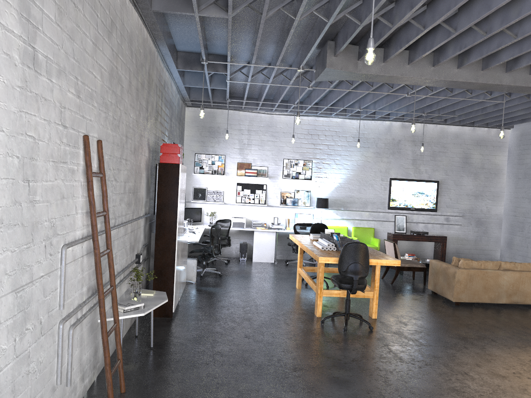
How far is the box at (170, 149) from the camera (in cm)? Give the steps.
Edges: (160, 148), (183, 149)
True size ≈ 30.3 cm
Size in pixels = √((183 − 160)² + (149 − 148)²) = 23 px
Focal length ≈ 460 px
Distance from the camera = focal length × true size ÷ size in pixels = 460 × 30.3 ÷ 23 = 606.0 cm
